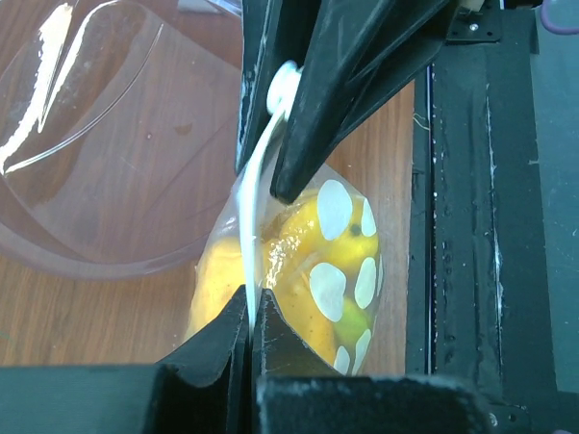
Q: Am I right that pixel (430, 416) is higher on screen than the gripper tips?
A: no
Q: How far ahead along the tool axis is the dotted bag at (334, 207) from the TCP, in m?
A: 0.056 m
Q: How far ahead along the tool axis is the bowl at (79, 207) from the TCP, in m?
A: 0.244 m
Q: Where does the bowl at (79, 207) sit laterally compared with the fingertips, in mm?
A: left: 229 mm
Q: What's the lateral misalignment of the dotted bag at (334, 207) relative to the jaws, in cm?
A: right: 3.7 cm
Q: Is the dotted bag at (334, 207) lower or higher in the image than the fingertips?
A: higher
